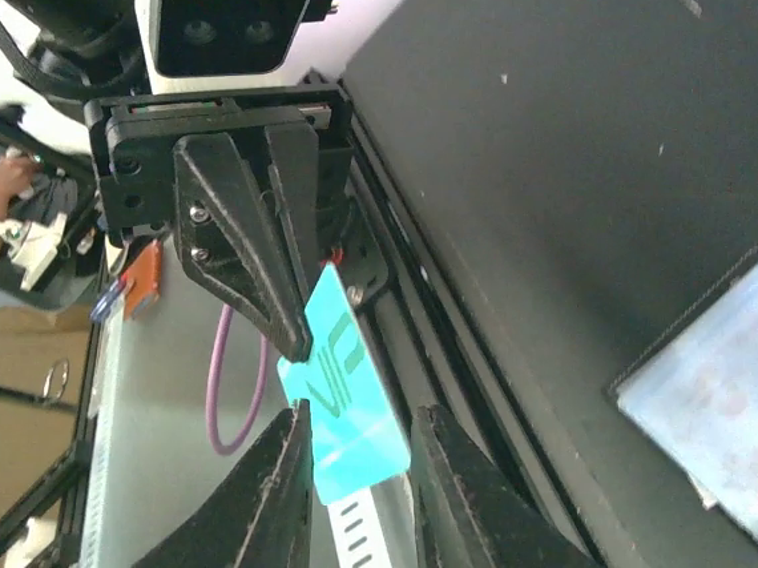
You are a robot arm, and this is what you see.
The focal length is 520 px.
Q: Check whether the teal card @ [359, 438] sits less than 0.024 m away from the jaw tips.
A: No.
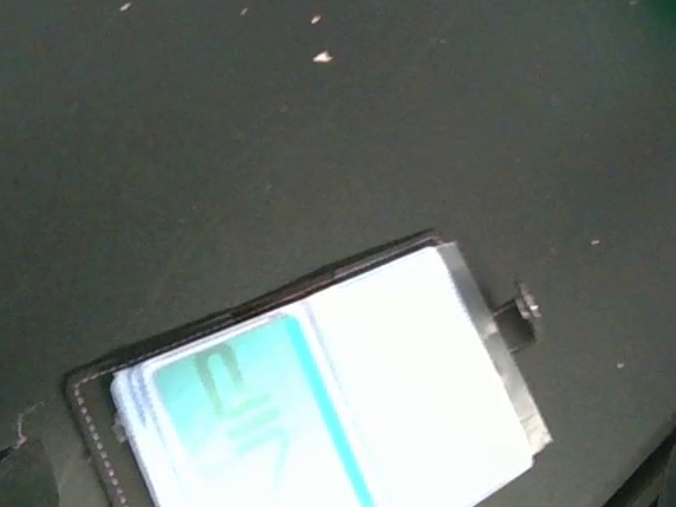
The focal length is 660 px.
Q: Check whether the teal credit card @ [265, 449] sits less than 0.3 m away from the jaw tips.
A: Yes.
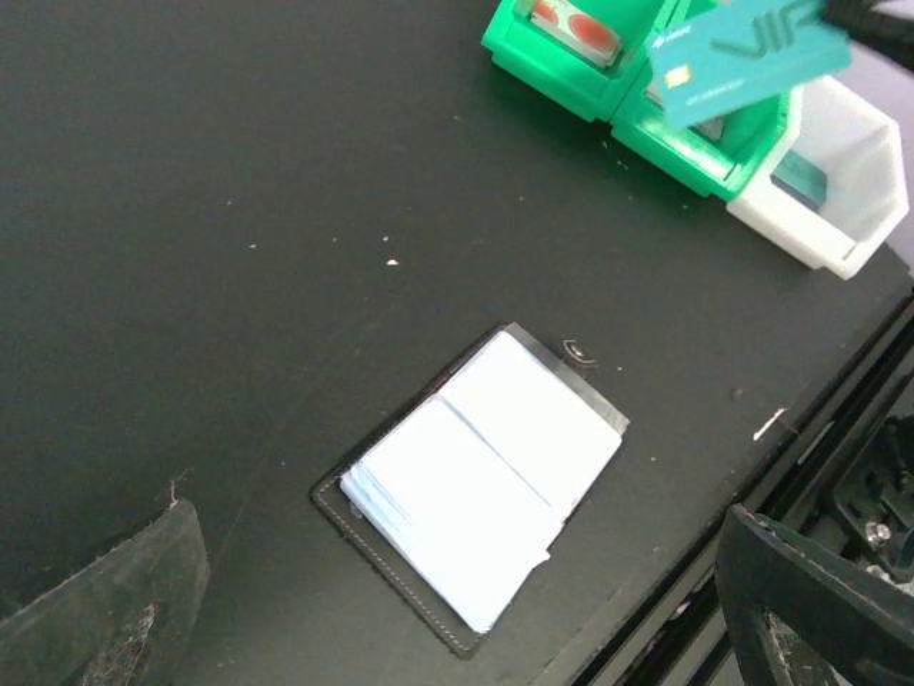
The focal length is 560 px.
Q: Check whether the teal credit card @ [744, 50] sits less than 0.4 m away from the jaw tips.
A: Yes.
